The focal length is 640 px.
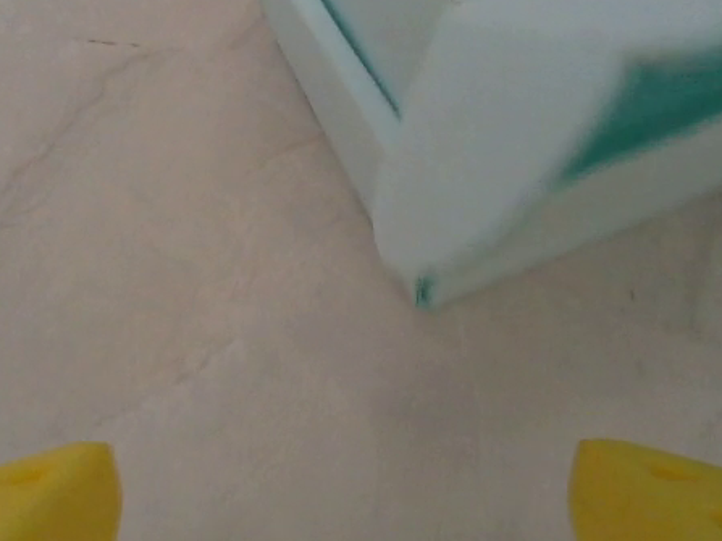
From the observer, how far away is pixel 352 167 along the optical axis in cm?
15.2

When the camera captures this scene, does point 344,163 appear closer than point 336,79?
No

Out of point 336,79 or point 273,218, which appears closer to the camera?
point 336,79

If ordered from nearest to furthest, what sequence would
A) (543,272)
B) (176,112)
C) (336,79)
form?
(336,79)
(543,272)
(176,112)

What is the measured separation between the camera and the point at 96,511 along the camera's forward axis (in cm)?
8.7

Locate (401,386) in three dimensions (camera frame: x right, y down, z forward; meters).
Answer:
(0.009, 0.025, 0.141)

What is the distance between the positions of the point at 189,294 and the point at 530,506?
8.8cm

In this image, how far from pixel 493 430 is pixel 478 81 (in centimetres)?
8.8

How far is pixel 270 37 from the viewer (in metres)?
0.191

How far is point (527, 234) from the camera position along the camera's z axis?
0.457 ft

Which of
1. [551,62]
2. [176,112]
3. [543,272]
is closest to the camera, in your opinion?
[551,62]

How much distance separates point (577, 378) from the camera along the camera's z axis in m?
0.141

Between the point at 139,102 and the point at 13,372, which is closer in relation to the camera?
the point at 13,372

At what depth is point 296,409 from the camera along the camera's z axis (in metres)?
0.139

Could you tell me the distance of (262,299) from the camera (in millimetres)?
151

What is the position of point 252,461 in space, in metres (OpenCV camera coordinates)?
(-0.023, 0.040, 0.134)

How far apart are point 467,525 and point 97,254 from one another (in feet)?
0.350

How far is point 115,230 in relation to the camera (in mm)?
160

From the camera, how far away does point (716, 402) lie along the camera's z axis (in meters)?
0.138

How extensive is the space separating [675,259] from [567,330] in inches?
1.33

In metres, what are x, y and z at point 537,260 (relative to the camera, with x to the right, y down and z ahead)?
(0.042, -0.002, 0.152)

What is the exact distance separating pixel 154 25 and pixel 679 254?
0.166 m

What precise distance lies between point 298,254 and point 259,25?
3.31 inches
